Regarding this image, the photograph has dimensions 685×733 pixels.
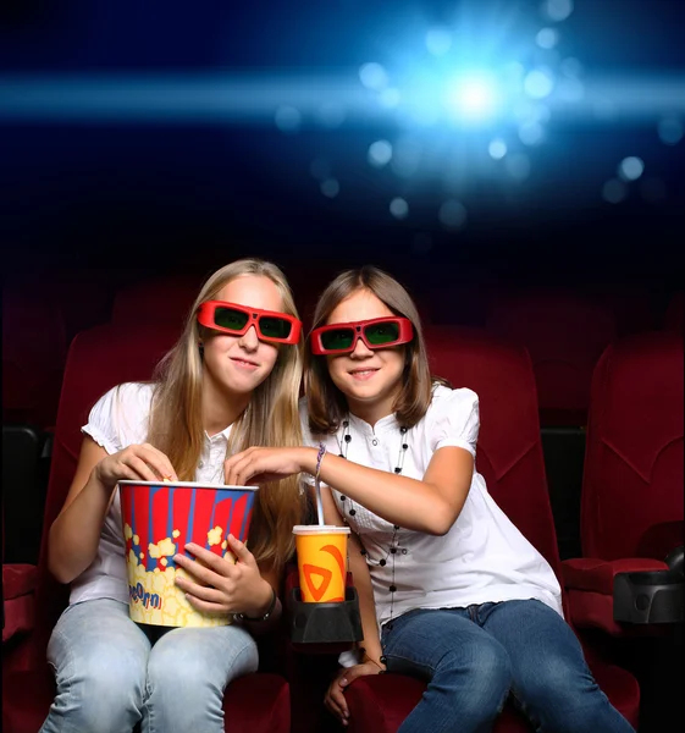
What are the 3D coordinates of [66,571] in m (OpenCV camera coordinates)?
(-0.40, 0.30, 1.41)

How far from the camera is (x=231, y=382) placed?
149cm

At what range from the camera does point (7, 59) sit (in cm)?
301

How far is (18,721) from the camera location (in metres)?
1.25

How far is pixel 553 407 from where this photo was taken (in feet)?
9.34

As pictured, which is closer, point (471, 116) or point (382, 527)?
point (382, 527)

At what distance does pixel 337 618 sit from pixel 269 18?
248 centimetres

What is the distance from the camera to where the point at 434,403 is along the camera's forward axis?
160 centimetres

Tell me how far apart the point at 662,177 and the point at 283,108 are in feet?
4.43

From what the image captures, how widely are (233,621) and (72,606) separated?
25 cm

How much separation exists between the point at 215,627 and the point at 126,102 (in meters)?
2.18

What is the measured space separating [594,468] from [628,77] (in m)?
1.95

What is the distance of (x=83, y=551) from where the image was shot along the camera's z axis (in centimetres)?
138

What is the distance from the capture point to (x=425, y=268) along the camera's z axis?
339cm

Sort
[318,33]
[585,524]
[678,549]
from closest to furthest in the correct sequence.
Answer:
[678,549], [585,524], [318,33]

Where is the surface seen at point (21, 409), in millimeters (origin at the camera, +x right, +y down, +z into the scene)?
(-915, 124, 2773)

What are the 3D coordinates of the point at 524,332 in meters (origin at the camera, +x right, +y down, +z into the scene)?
(0.58, -0.11, 3.08)

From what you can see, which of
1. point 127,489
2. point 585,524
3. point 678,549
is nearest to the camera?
point 127,489

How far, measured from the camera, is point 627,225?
350 cm

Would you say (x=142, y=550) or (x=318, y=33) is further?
(x=318, y=33)

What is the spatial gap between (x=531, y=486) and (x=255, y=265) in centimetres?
62

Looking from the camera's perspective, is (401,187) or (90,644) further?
(401,187)

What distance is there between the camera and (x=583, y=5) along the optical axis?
10.7ft
